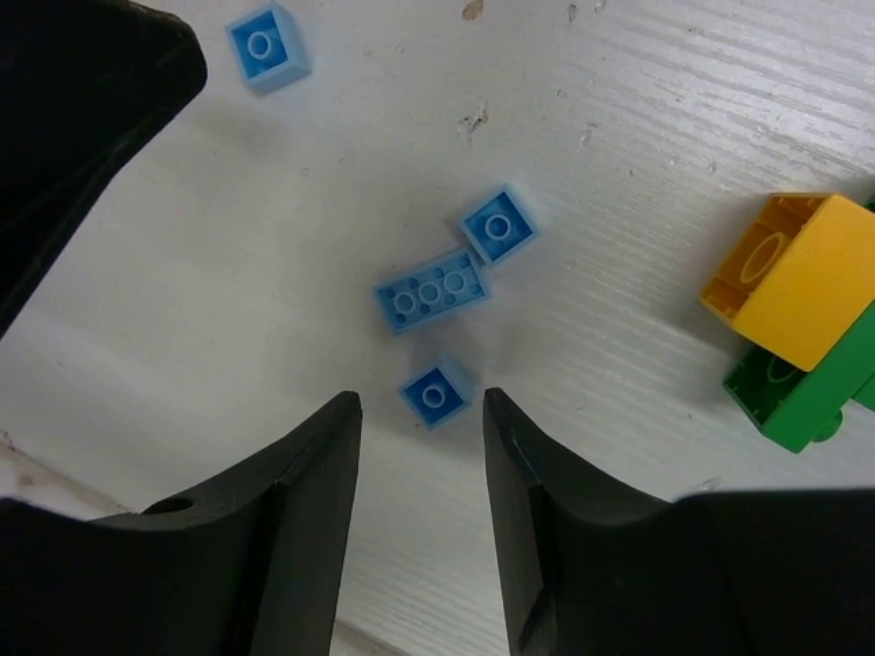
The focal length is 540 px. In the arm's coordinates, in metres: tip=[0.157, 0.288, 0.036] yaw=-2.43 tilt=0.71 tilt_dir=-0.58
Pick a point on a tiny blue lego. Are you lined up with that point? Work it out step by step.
Tiny blue lego: pixel (439, 392)
Spot straight below the gripper: (426, 395)
Gap right in the image: about 0.003 m
Gap up in the image: about 0.001 m
Image right, in the arm's axes = (cos(yaw), sin(yaw)) = (cos(-2.43), sin(-2.43)) = (-0.757, -0.653)
Image up, in the arm's axes = (-sin(yaw), cos(yaw)) = (0.653, -0.757)
Move = gap right * image right + gap up * image up = 0.003 * (-0.757, -0.653) + 0.001 * (0.653, -0.757) = (-0.002, -0.003) m
Goal = tip + move = (0.157, 0.288) + (-0.002, -0.003) = (0.155, 0.285) m
Distance to move = sqrt((-0.002)^2 + (-0.003)^2) = 0.004 m
Lined up (within 0.02 m)? 0.004 < 0.02, so yes
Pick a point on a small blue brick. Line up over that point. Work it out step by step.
Small blue brick: pixel (268, 51)
Spot straight below the gripper: (426, 395)
Gap right in the image: about -0.038 m
Gap up in the image: about 0.094 m
Image right, in the arm's axes = (cos(yaw), sin(yaw)) = (cos(-2.43), sin(-2.43)) = (-0.757, -0.653)
Image up, in the arm's axes = (-sin(yaw), cos(yaw)) = (0.653, -0.757)
Move = gap right * image right + gap up * image up = -0.038 * (-0.757, -0.653) + 0.094 * (0.653, -0.757) = (0.090, -0.046) m
Goal = tip + move = (0.157, 0.288) + (0.090, -0.046) = (0.247, 0.242) m
Distance to move = sqrt(0.090^2 + (-0.046)^2) = 0.101 m
Lined up before moving (within 0.02 m)? 0.101 >= 0.02, so no
